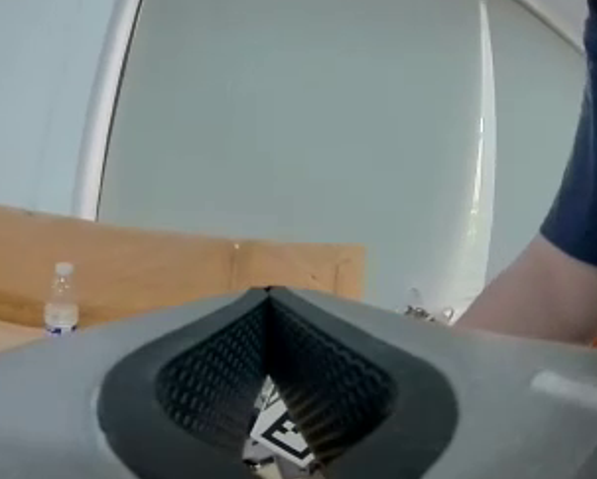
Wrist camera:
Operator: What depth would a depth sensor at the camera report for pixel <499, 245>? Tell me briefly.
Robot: Around 64.2 inches.
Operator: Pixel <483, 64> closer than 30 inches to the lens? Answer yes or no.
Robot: no
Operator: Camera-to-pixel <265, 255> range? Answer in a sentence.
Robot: Its depth is about 33.8 inches.
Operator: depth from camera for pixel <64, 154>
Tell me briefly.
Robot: About 24.8 inches from the camera.
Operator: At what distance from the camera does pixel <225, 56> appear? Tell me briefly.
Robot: Approximately 34.3 inches.
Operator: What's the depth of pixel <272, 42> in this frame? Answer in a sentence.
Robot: It's 36.1 inches away.
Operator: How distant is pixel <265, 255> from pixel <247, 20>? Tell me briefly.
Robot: Straight line: 32.6 inches.
